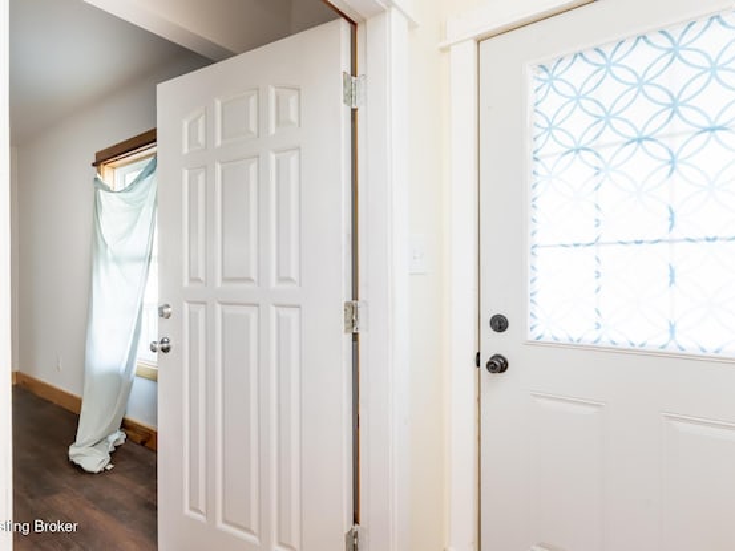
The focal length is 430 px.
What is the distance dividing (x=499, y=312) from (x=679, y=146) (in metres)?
0.67

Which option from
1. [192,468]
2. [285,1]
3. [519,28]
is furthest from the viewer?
[285,1]

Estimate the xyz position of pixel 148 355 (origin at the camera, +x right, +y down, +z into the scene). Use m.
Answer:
(-1.59, 0.58, 3.10)

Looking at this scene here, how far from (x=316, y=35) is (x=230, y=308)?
3.24 feet

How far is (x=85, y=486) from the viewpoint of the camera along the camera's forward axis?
7.88 ft

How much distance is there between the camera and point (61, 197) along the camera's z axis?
3784mm

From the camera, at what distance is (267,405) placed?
151cm

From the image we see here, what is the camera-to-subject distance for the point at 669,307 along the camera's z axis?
3.91ft

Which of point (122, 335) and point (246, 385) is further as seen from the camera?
point (122, 335)

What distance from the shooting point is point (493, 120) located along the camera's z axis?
145cm

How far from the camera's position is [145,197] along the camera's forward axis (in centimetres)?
281

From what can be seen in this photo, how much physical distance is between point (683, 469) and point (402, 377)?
0.79m

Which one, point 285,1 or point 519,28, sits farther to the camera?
point 285,1

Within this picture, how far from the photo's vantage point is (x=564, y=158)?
53.0 inches

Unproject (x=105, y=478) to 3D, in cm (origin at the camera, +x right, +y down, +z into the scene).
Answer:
(-152, 118, 249)

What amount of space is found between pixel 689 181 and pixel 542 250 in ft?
1.33

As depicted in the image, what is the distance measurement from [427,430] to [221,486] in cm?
81

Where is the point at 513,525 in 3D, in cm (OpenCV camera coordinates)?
(48, 82, 143)

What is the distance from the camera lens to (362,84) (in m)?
1.38

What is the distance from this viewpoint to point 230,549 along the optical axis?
1586 millimetres

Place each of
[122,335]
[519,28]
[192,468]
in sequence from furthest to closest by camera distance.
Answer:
[122,335], [192,468], [519,28]

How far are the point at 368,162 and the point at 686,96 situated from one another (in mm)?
873
